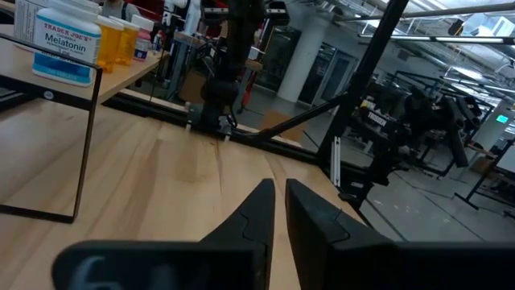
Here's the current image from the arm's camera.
Which direction and how far sideways to align the fingertips with the bottle at (67, 31)? Answer: left by 194 mm
As seen by the hand camera, should the hand move up or down to line up on the bottle at (67, 31)? Answer: up
Would the gripper still be short of the bottle at (67, 31) after advancing 100 mm in the direction it points? Answer: yes
